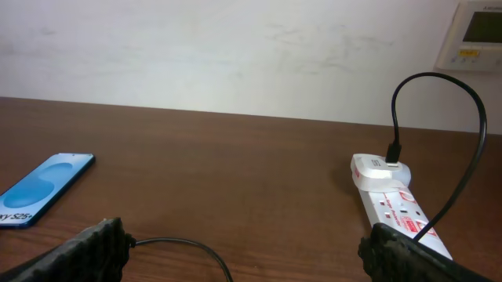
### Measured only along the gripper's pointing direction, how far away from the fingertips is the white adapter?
21.5 centimeters

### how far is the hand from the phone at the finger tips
38.8 centimeters

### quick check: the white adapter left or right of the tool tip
right

